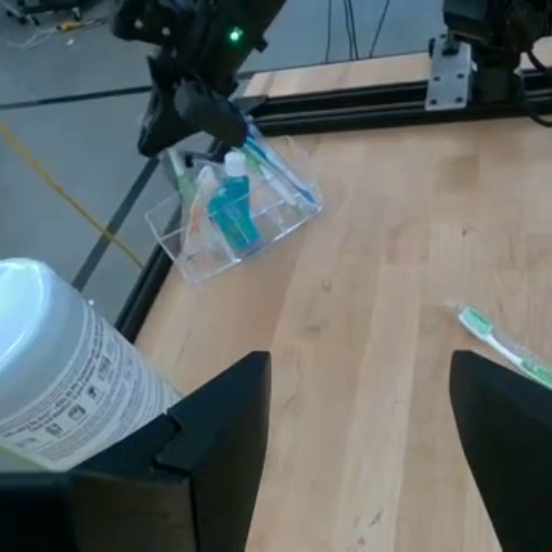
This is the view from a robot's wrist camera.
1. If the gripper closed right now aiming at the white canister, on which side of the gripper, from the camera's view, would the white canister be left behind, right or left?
left
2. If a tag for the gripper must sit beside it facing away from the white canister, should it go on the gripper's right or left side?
right
